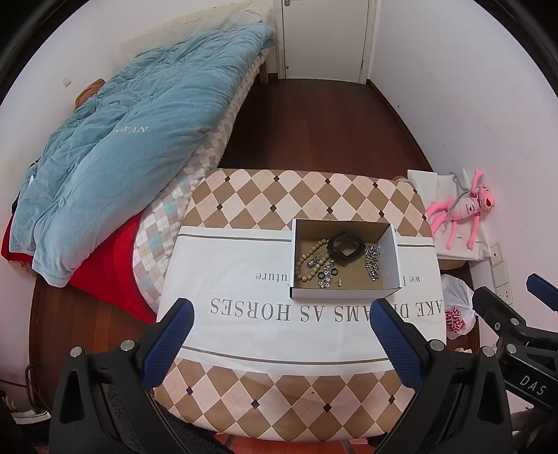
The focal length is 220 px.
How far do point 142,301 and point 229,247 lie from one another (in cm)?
24.9

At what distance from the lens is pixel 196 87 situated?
0.488m

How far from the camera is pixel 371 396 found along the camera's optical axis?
270 mm

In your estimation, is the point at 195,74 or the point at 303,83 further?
the point at 303,83

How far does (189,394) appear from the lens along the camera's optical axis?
0.924 ft

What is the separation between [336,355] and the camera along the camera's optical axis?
31.3 centimetres

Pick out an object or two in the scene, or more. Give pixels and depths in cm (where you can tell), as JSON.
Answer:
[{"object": "bed", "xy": [223, 139], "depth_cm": 63.5}, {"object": "black bracelet", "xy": [347, 247]}, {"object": "teal quilt", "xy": [140, 146], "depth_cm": 36.6}, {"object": "silver chain", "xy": [372, 260]}, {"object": "white banner", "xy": [243, 314], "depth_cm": 35.4}, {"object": "wooden bead string", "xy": [304, 279]}]

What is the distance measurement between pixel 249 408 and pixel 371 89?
2461 mm

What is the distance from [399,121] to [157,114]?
1.613 m

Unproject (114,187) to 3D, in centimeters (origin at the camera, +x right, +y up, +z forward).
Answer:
(-33.8, 10.3, 33.1)

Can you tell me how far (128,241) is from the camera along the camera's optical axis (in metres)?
0.367

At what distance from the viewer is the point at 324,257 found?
15.28 inches

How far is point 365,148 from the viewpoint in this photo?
1.194 metres

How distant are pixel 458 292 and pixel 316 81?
215.1cm

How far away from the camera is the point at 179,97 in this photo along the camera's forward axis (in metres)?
0.451

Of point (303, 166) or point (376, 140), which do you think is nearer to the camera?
point (303, 166)

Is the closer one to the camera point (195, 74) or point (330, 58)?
point (195, 74)

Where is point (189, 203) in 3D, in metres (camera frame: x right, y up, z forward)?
(-0.215, 0.082, 0.474)
